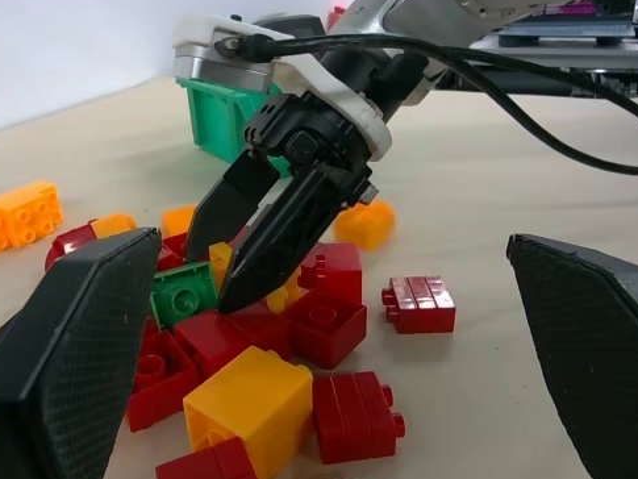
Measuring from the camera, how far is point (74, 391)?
0.211ft

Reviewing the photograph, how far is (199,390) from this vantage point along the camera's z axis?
192mm

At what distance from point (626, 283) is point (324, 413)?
0.144 metres

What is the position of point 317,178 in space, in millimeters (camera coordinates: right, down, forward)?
(-1, -27, 231)

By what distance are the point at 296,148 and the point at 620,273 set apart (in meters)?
0.173

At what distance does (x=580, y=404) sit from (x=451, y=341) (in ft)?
0.606

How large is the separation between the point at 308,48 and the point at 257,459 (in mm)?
158

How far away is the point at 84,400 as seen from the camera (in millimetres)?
67

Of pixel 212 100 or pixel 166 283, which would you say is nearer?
pixel 166 283

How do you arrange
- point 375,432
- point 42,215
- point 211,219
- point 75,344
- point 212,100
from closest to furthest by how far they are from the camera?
1. point 75,344
2. point 375,432
3. point 211,219
4. point 42,215
5. point 212,100

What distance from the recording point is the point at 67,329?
6.3 cm

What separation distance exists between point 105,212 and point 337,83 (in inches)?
9.63

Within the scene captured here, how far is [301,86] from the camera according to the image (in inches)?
9.29

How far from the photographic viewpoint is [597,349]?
0.250ft

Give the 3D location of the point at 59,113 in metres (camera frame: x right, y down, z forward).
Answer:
(-0.352, -0.171, 0.680)

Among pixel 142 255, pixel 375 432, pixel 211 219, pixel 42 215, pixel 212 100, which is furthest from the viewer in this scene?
pixel 212 100

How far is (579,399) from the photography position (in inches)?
3.20

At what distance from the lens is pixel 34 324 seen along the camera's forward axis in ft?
0.207

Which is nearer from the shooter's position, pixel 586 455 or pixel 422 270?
pixel 586 455

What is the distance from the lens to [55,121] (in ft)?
2.120

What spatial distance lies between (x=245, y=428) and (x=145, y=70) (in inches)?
28.47

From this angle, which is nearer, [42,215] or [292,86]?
[292,86]

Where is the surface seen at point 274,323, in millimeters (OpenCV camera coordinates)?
(-20, 37, 233)
